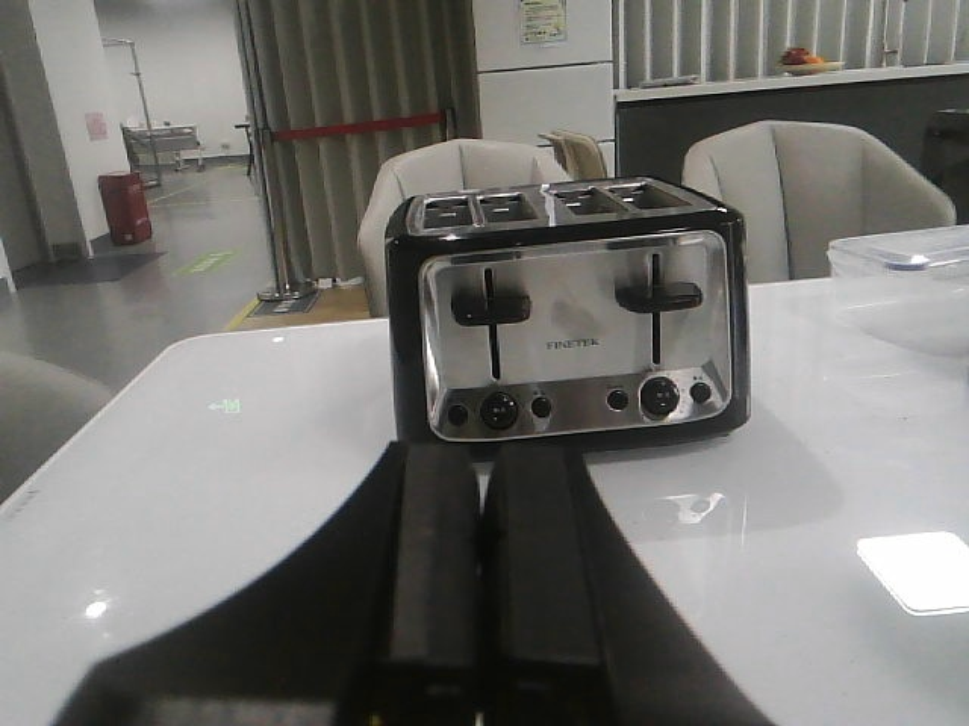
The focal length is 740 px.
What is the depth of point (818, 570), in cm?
40.9
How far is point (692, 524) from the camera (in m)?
0.459
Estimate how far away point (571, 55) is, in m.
3.031
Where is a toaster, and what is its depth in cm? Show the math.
Position in the image: (570, 309)
Edges: (389, 324), (746, 306)
Apparent size = √((746 − 389)² + (324 − 306)²) = 357 px
Actual size ≈ 24.8 cm
Depth = focal length × actual size / apparent size = 740 × 24.8 / 357 = 51.4 cm
